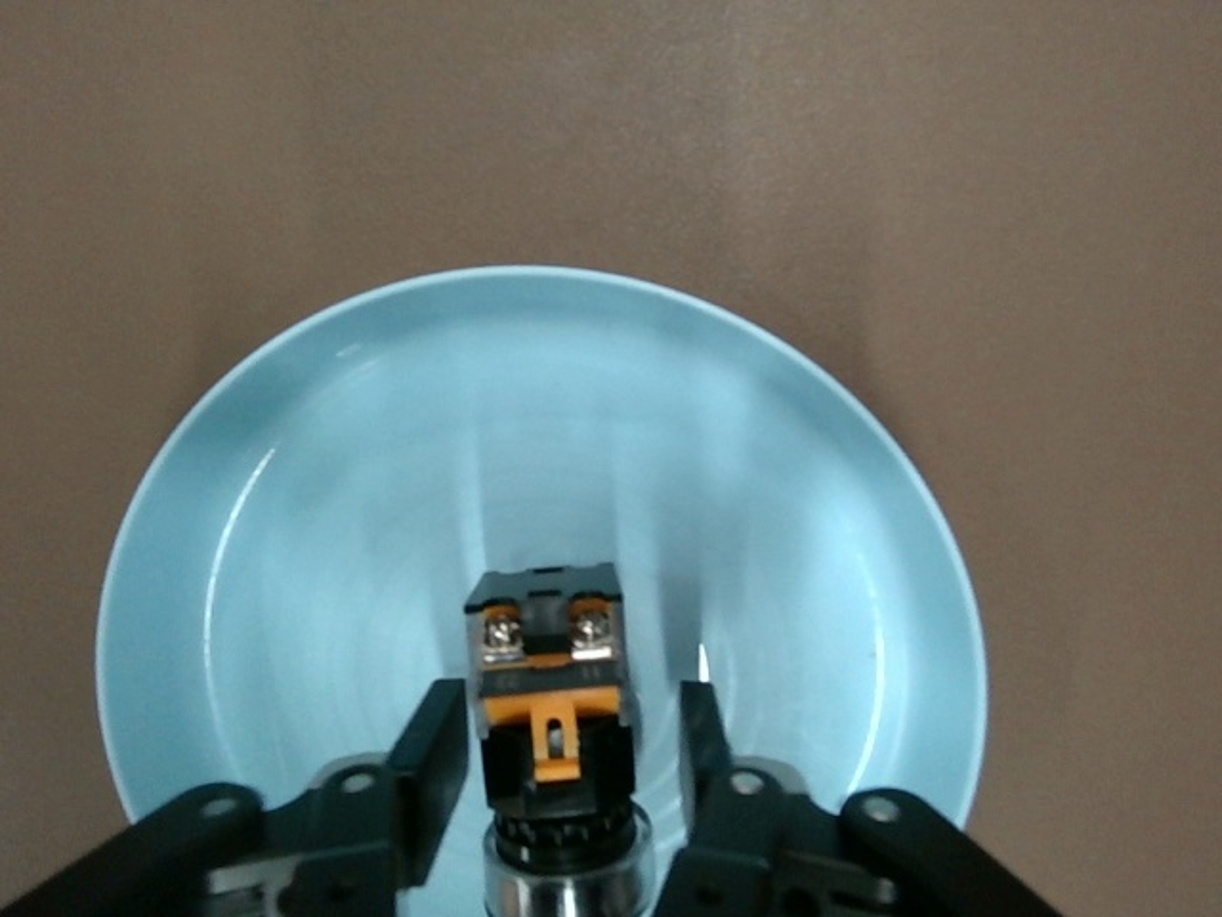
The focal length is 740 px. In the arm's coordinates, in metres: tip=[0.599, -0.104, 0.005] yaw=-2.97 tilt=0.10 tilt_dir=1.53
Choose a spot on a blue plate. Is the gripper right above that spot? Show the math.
Blue plate: at (384, 480)
Spot straight below the gripper: (570, 746)
Error right in the picture ≈ -0.039 m
Error up in the picture ≈ 0.060 m
Picture right, in the arm's axes = (cos(yaw), sin(yaw)) = (cos(-2.97), sin(-2.97)) = (-0.985, -0.171)
Picture up, in the arm's axes = (-sin(yaw), cos(yaw)) = (0.171, -0.985)
Move = error right × picture right + error up × picture up = -0.039 × (-0.985, -0.171) + 0.060 × (0.171, -0.985) = (0.049, -0.052) m
Target = tip + move = (0.599, -0.104) + (0.049, -0.052) = (0.648, -0.156) m
Length of the move = √(0.049² + (-0.052)²) = 0.071 m
Lined up (within 0.02 m)? 0.071 ≥ 0.02, so no
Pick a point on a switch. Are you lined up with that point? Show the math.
Switch: at (550, 690)
Spot straight below the gripper: (570, 746)
Error right in the picture ≈ 0.000 m
Error up in the picture ≈ 0.027 m
Picture right, in the arm's axes = (cos(yaw), sin(yaw)) = (cos(-2.97), sin(-2.97)) = (-0.985, -0.171)
Picture up, in the arm's axes = (-sin(yaw), cos(yaw)) = (0.171, -0.985)
Move = error right × picture right + error up × picture up = 0.000 × (-0.985, -0.171) + 0.027 × (0.171, -0.985) = (0.005, -0.027) m
Target = tip + move = (0.599, -0.104) + (0.005, -0.027) = (0.604, -0.131) m
Length of the move = √(0.005² + (-0.027)²) = 0.027 m
Lined up (within 0.02 m)? 0.027 ≥ 0.02, so no
